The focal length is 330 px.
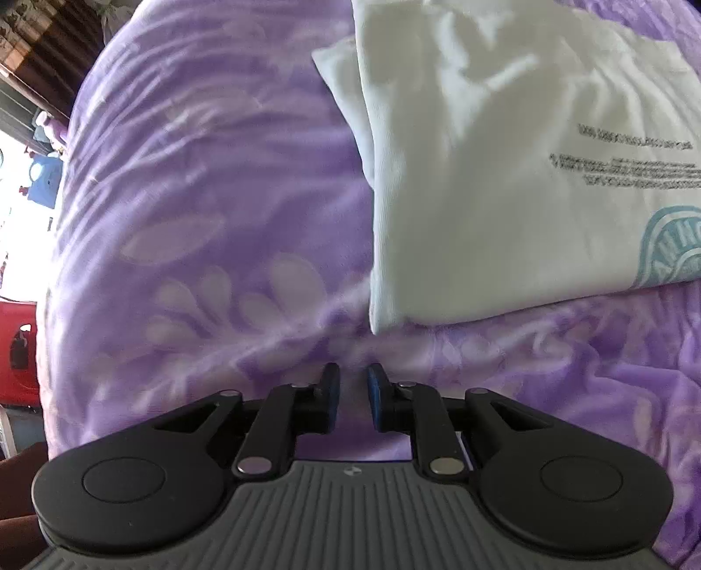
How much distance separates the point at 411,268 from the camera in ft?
0.512

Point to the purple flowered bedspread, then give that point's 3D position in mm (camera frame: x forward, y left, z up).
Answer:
(197,210), at (178, 98, 51)

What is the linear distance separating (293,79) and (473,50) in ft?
0.463

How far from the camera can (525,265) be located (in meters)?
0.148

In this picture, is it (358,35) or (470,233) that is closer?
(470,233)

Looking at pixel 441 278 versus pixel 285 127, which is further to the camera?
pixel 285 127

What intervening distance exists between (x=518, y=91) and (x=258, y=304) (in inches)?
8.56

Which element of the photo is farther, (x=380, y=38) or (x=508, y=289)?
(x=380, y=38)

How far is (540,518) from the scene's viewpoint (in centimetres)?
3.9

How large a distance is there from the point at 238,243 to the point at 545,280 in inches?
6.74

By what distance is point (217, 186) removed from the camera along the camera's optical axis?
7.21 inches

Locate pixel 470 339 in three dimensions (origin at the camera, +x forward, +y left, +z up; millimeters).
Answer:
(151, -57, -23)

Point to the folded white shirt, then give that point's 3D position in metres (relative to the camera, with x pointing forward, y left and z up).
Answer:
(473, 197), at (0.157, -0.063, 0.050)

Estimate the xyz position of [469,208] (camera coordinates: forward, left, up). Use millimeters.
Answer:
(156, -60, 44)

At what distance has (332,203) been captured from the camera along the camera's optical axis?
0.181 metres

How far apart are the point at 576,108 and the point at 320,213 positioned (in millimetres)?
206

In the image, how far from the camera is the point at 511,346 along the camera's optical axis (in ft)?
0.480

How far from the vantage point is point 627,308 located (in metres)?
0.151

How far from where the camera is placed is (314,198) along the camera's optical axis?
0.184 metres
